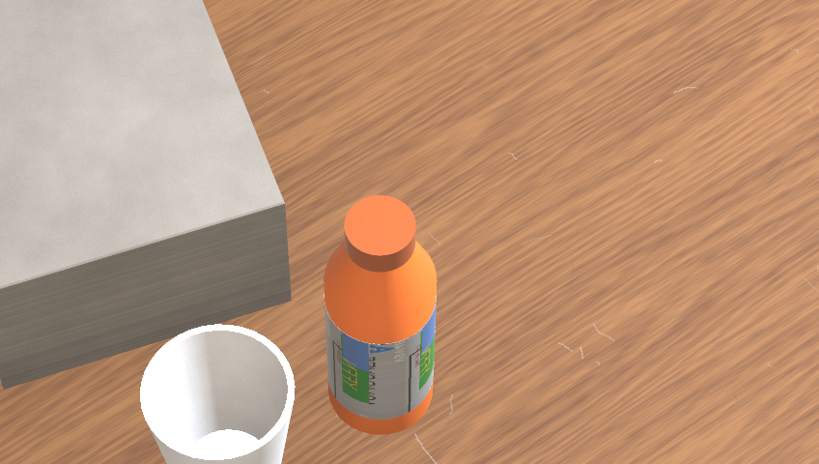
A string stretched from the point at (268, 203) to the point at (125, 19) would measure 12.6cm.
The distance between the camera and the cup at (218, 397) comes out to 103.9cm.
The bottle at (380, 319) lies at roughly 97.8cm from the camera.
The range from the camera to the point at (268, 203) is 102.8cm.
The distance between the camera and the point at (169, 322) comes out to 107.6cm.
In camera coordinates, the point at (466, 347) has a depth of 108.8cm.
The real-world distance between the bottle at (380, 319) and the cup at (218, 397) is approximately 10.3cm.
